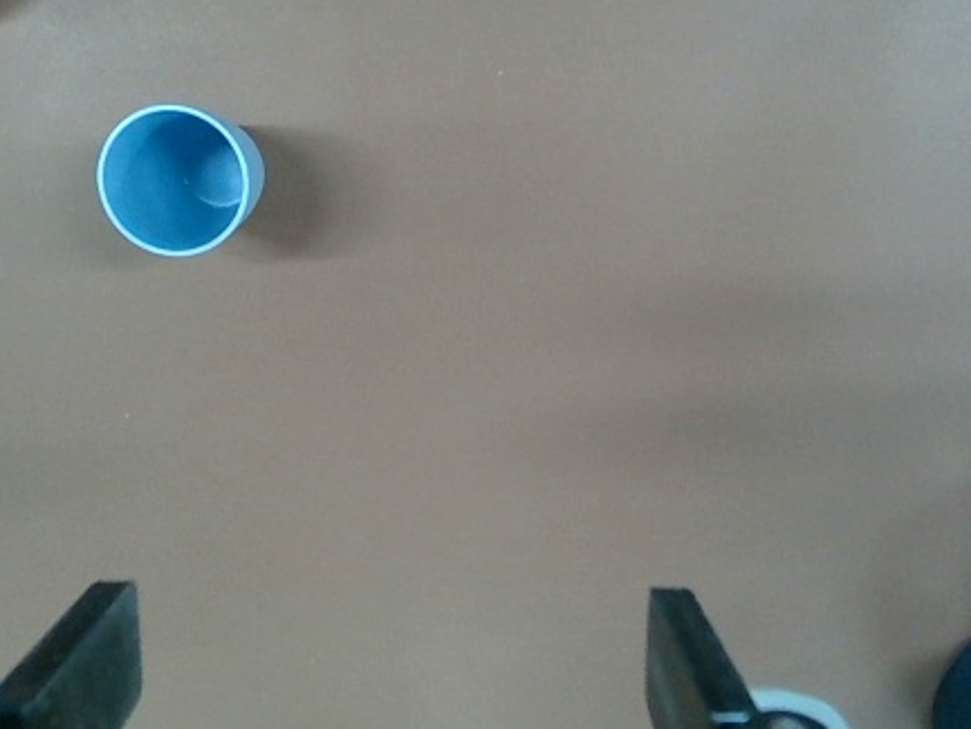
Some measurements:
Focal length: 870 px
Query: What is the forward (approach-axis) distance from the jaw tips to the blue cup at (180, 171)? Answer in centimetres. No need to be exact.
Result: About 40 cm, forward only.
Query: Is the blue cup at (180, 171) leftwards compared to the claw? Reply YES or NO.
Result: YES.
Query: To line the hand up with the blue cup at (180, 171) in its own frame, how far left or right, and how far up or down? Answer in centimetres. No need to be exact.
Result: Move 16 cm left and 9 cm up.
